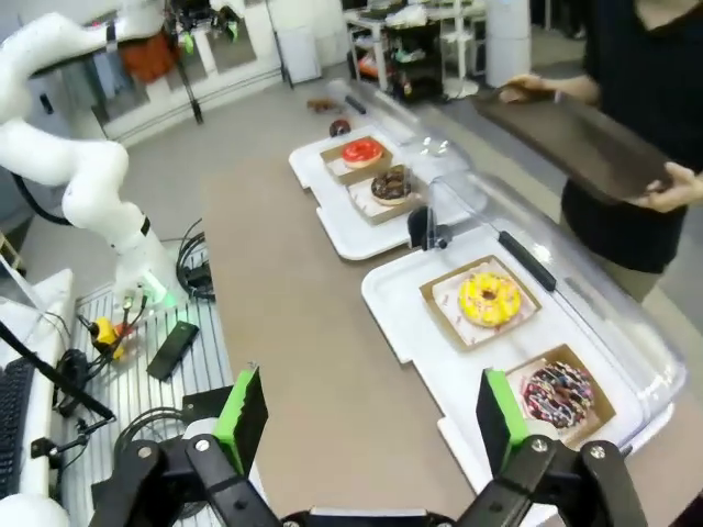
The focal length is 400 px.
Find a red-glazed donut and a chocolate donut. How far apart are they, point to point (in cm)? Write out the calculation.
Red-glazed donut: at (363, 153), depth ≈ 89.9 cm
Chocolate donut: at (391, 189), depth ≈ 79.0 cm
Difference across the image ≈ 12.3 cm
Depth difference = 89.9 - 79.0 = 10.9 cm
Total distance = √(difference across the image² + depth difference²) = √(12.3² + 10.9²) = 16.4 cm
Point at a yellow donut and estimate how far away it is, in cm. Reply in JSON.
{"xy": [489, 296], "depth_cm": 58.1}
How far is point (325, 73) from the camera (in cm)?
401.6
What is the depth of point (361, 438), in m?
0.49
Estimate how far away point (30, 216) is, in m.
3.35
